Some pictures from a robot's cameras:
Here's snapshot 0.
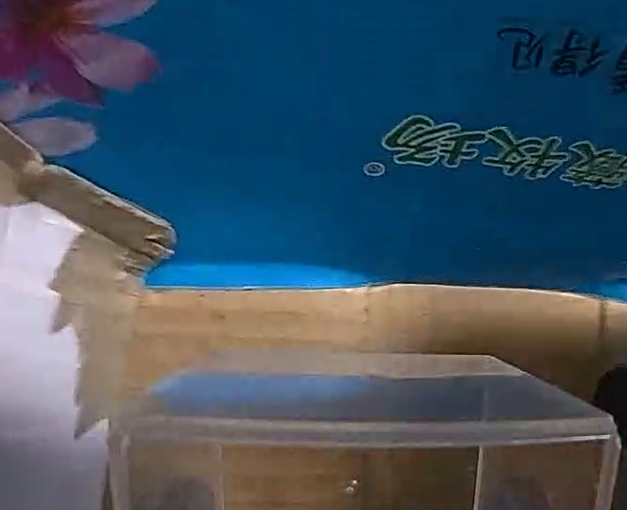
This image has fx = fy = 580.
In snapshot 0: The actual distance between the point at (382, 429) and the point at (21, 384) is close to 0.12 metres.
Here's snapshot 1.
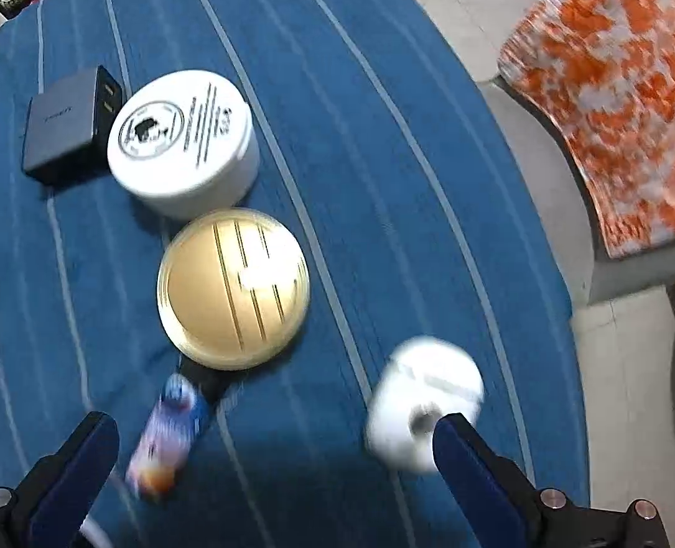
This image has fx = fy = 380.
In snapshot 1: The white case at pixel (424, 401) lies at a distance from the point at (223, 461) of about 0.09 metres.
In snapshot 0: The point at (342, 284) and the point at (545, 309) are 0.07 metres apart.
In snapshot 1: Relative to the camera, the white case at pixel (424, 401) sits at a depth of 0.15 metres.
